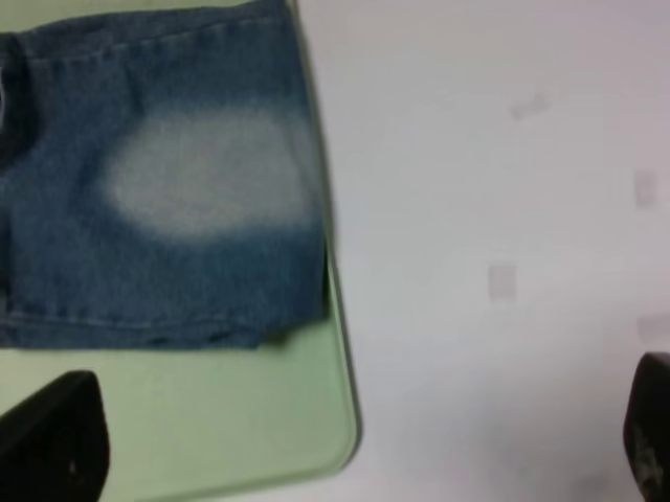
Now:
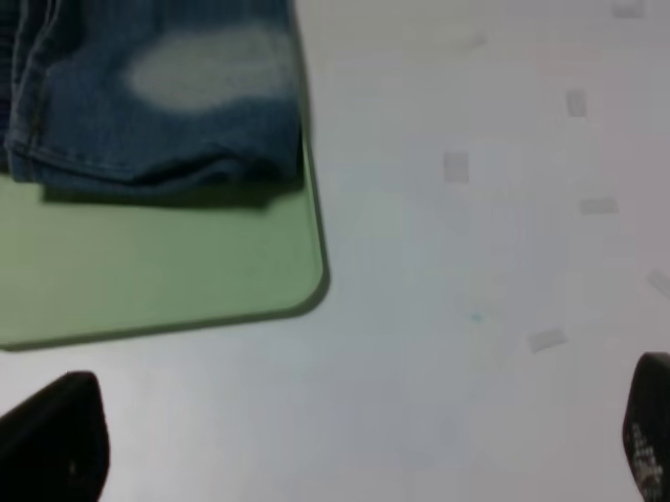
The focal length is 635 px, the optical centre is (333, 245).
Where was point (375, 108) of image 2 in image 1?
[423, 220]
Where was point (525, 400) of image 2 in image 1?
out of view
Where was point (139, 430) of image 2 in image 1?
out of view
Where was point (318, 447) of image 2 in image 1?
out of view
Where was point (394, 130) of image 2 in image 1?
[448, 256]
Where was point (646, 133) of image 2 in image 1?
out of view
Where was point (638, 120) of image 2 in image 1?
out of view
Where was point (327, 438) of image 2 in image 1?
out of view
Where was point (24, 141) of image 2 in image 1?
out of view
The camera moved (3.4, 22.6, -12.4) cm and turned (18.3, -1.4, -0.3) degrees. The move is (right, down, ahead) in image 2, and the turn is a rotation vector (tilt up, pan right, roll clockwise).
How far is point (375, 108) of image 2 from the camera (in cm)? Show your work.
In image 1: (423, 220)
Lens distortion: small
Corrected for the turn = (423, 220) rotated by (-18.3, 1.4, 0.3) degrees = (443, 428)
Shift in y = 428 - 108 = 320 px
Pixels from centre = 428 - 245 = 183 px
Depth = (focal length * move down - pixels from centre * move ahead) / shift = (635 * 22.6 - 183 * (-12.4)) / 320 = (14351 - (-2269.2)) / 320 = 16620.2 / 320 = 51.9 cm
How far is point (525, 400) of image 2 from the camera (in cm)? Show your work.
In image 1: out of view, so can't triangulate
Depth ~ 40.1 cm
